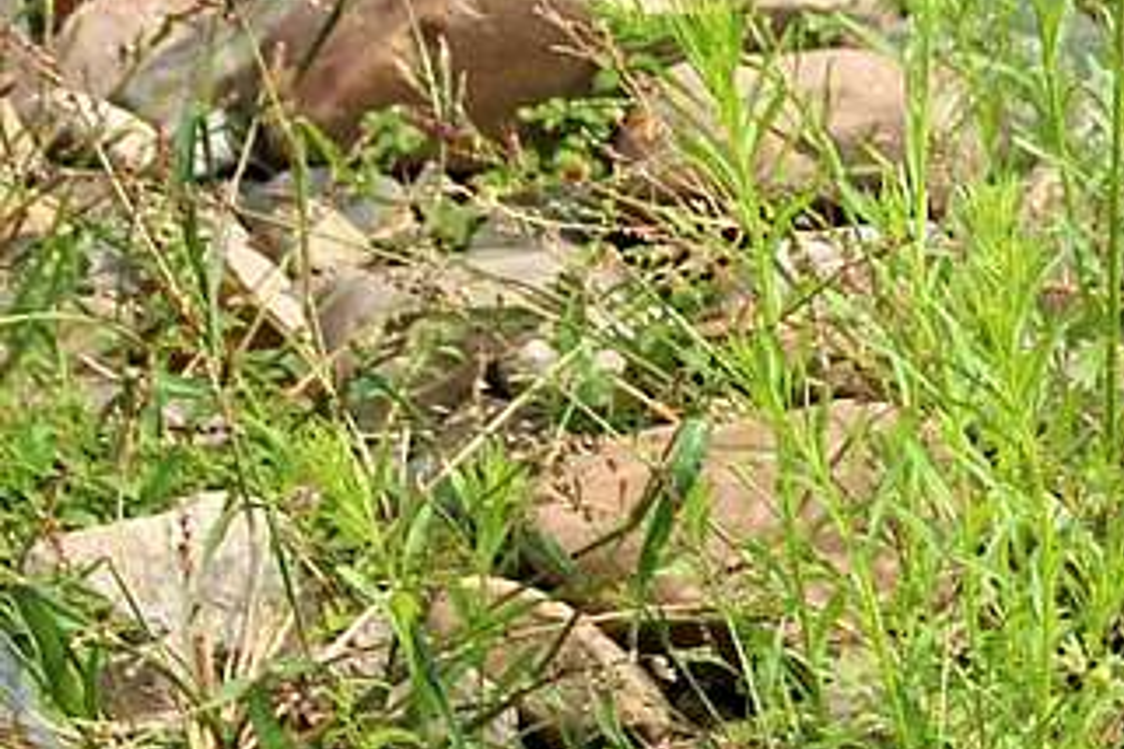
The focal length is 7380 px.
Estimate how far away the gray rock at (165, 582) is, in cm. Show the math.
Opposite edges: (30, 570), (296, 571)
Real span ≈ 31.7 cm
Apparent span = √((296 − 30)² + (571 − 570)²) = 266 px
Distance from the camera = focal length × real span / apparent span = 7380 × 31.7 / 266 = 879.5 cm
